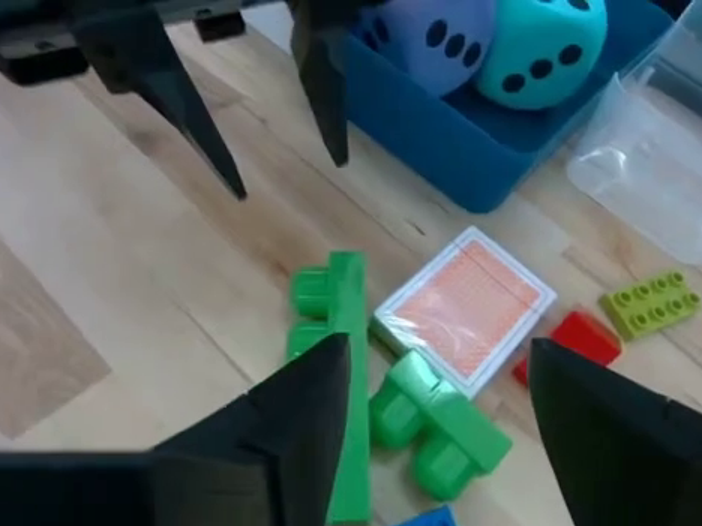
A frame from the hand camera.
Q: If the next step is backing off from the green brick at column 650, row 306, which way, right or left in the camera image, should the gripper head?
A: left
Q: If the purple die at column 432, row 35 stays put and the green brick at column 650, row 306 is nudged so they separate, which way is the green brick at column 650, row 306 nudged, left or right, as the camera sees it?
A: right
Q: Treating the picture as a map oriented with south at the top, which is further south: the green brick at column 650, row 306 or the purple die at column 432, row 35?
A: the purple die
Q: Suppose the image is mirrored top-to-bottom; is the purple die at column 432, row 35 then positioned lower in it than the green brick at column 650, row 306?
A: yes
